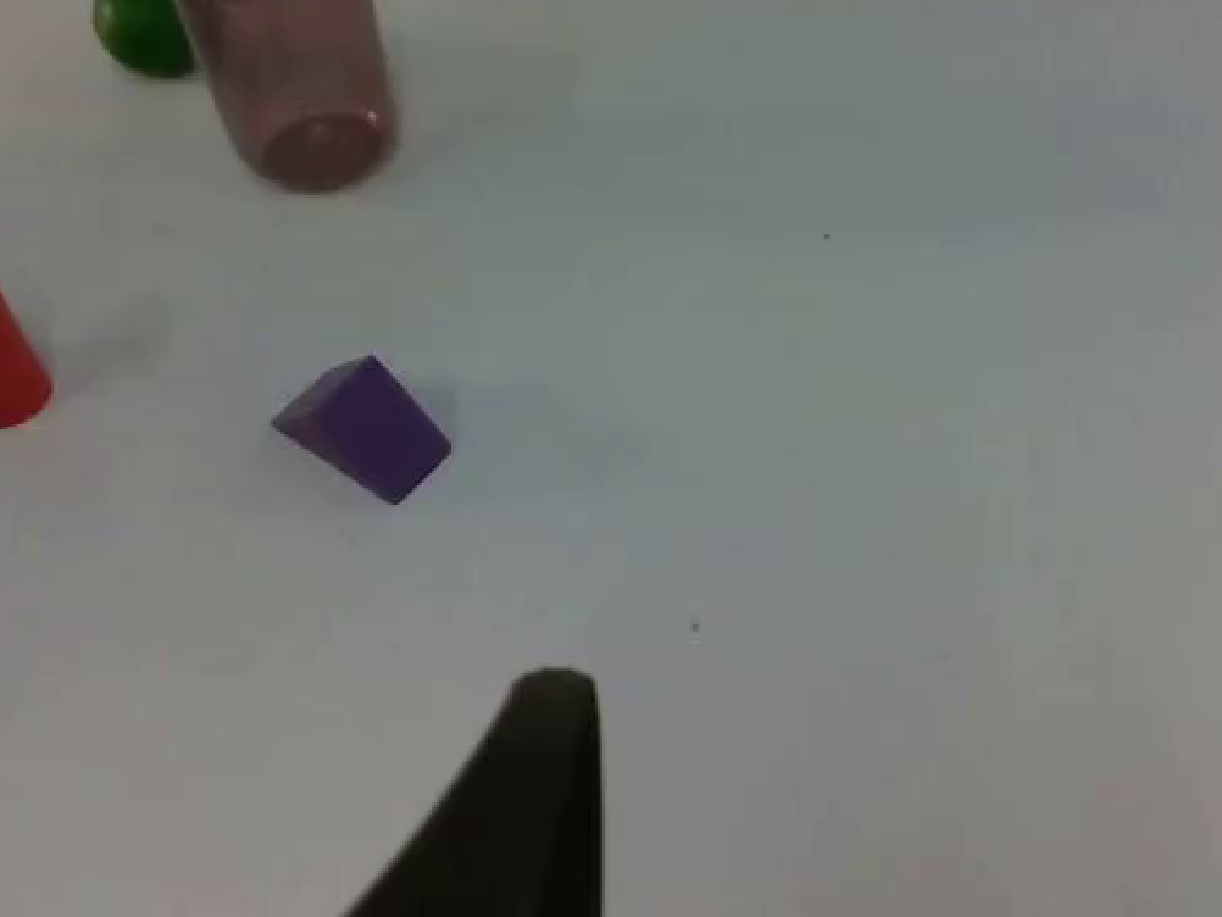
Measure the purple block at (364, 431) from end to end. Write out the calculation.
Actual span ≈ 4.6 cm
Endpoints: (315, 382), (417, 484)
Apparent span = √((417 - 315)² + (484 - 382)²) = 144 px
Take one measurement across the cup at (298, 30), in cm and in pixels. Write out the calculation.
Actual span ≈ 6.1 cm
Endpoints: (206, 67), (371, 1)
Apparent span = √((371 - 206)² + (67 - 1)²) = 178 px
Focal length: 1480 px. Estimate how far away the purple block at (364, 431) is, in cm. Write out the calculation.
Depth = focal length · actual span / apparent span = 1480 · 4.6 / 144 = 47.3 cm
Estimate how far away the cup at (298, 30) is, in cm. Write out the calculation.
Depth = focal length · actual span / apparent span = 1480 · 6.1 / 178 = 50.7 cm
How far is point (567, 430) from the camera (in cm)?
49.2
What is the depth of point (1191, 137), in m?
0.569
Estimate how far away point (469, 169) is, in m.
0.577
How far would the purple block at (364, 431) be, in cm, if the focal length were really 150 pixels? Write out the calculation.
Depth = focal length · actual span / apparent span = 150 · 4.6 / 144 = 4.8 cm
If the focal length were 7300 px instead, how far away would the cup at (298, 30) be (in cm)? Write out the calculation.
Depth = focal length · actual span / apparent span = 7300 · 6.1 / 178 = 250.2 cm
